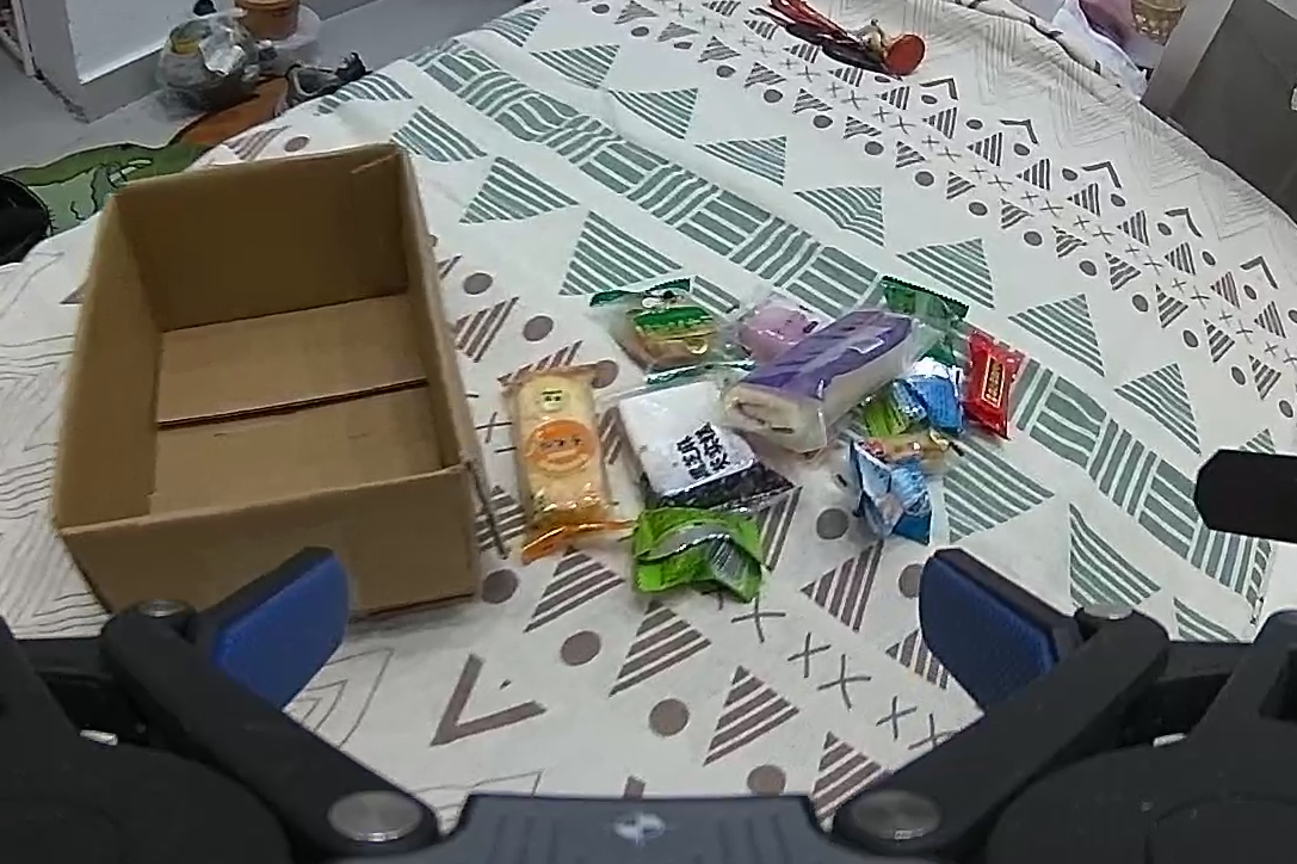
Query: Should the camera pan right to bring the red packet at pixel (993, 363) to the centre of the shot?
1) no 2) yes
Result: 2) yes
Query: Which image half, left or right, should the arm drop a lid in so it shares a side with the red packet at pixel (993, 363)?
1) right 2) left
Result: 1) right
